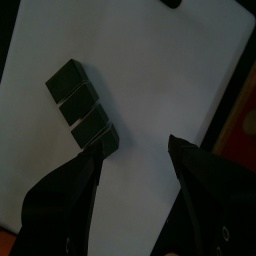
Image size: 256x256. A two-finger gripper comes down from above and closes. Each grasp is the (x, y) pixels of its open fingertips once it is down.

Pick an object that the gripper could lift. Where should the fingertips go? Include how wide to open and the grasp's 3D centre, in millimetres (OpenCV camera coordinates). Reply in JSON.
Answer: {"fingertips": [[68, 130], [107, 94]], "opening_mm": 60, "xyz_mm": [-51, -15, 193]}

